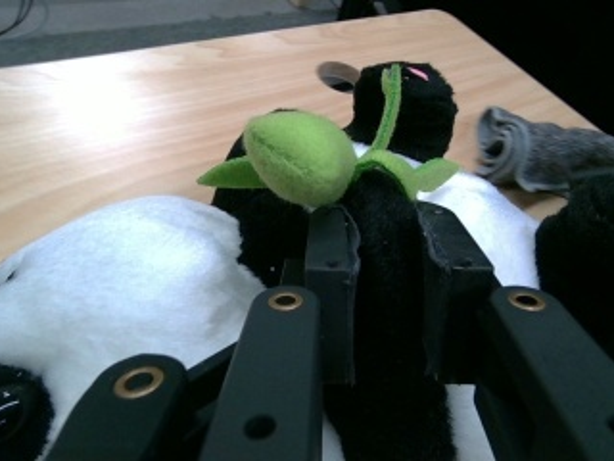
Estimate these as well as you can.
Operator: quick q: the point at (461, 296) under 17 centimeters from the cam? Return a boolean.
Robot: True
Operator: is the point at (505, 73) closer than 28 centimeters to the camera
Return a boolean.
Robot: False
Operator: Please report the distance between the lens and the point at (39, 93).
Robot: ~29.6 centimeters
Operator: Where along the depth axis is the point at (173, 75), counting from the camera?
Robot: ~33.8 centimeters
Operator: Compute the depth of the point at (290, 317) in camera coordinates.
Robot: ~6.9 centimeters
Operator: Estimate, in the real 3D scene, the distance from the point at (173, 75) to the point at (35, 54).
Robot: ~120.6 centimeters
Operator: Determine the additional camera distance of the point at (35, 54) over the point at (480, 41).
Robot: ~74.5 centimeters
